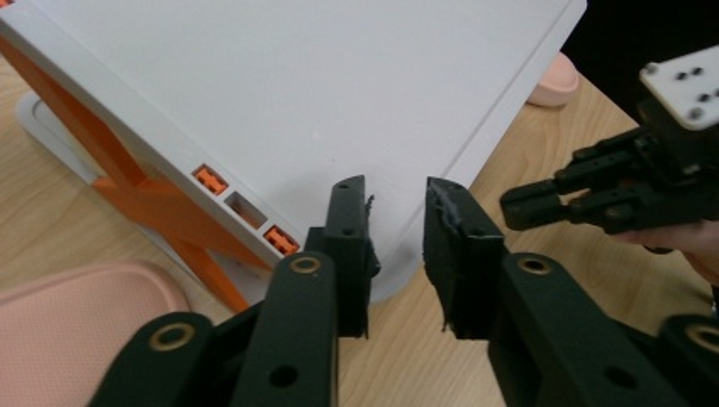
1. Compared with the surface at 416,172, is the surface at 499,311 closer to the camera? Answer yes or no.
Yes
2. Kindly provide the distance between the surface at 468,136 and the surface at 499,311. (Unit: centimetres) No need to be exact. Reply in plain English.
Around 10 centimetres, point to point.
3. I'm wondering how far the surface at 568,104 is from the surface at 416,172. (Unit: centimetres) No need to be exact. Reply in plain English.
Around 41 centimetres.
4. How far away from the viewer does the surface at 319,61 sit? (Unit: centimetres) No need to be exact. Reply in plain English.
It's roughly 15 centimetres from the lens.
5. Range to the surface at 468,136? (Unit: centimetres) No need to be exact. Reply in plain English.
Its depth is about 16 centimetres.
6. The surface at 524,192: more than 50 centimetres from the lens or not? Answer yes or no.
No
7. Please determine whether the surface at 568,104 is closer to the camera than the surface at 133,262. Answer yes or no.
No
